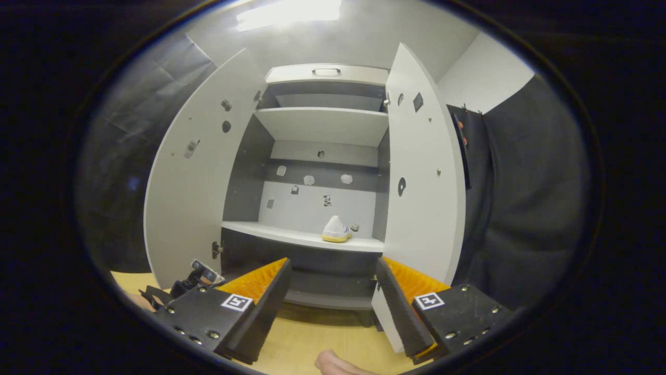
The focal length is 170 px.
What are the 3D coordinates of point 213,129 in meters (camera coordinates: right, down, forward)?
(-0.307, -0.176, 0.315)

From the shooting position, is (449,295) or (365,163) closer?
(449,295)

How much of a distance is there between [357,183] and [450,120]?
0.559 meters

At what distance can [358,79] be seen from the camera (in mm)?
500

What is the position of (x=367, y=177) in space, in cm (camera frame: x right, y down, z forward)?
(14.8, -7.0, 72.4)

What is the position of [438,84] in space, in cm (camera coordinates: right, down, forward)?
(132.3, -154.3, 138.5)

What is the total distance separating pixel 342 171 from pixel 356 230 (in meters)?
0.302

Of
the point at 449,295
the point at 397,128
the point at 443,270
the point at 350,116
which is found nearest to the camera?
the point at 449,295

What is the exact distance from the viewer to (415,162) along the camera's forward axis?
0.274m

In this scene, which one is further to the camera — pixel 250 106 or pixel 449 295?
pixel 250 106

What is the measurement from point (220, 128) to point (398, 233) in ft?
1.724

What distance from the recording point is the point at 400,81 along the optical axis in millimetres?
326

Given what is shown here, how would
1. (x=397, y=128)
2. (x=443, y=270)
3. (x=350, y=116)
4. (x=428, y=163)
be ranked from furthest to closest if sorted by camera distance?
(x=350, y=116) > (x=397, y=128) > (x=428, y=163) > (x=443, y=270)

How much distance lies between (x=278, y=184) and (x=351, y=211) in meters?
0.353

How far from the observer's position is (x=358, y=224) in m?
0.688

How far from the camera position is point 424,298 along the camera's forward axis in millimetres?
63

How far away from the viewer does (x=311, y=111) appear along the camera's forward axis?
20.08 inches

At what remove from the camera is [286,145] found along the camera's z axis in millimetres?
748

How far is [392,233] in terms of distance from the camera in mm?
352

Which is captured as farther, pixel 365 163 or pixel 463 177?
pixel 365 163

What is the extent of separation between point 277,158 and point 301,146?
130mm

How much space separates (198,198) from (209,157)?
12.2 cm

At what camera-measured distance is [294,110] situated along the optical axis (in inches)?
19.80
